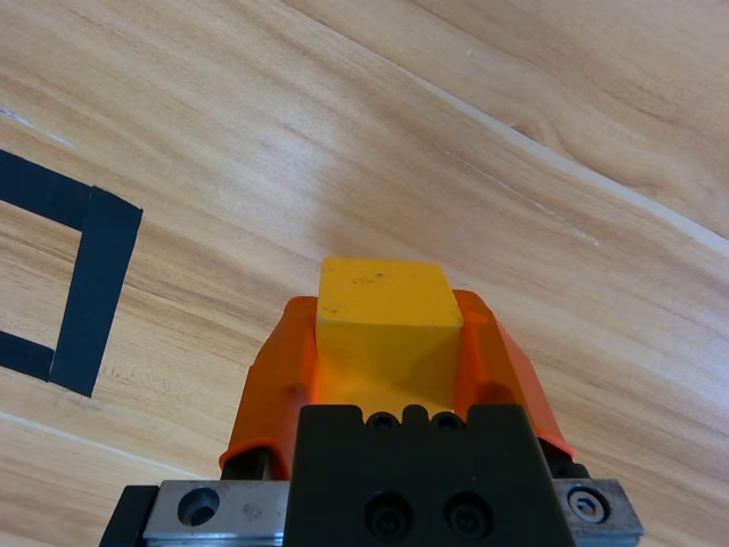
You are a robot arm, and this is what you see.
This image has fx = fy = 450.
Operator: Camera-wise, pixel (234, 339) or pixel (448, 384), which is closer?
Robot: Pixel (448, 384).
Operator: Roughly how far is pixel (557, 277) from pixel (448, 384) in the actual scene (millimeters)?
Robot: About 83 millimeters.
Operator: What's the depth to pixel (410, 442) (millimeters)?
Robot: About 75 millimeters.
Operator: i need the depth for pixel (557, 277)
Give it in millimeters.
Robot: About 183 millimeters.
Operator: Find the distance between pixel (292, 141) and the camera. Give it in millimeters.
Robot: About 160 millimeters.
